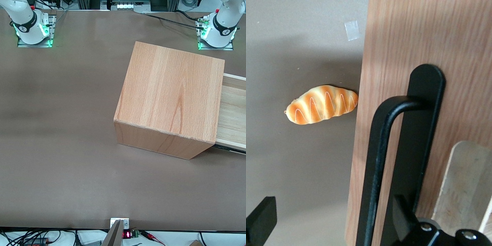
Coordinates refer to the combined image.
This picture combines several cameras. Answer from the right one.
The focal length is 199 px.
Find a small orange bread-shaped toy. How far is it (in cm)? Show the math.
Location: (320, 104)
Edges: (285, 113), (356, 93)
Span in pixels = √((356 − 285)² + (113 − 93)²) = 74 px
Real span ≈ 13.4 cm
Distance from the camera = focal length × real span / span in pixels = 199 × 13.4 / 74 = 36.0 cm
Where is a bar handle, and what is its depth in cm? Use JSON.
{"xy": [374, 169], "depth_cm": 13.0}
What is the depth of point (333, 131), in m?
0.408
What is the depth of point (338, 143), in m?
0.421
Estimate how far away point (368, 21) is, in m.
0.189
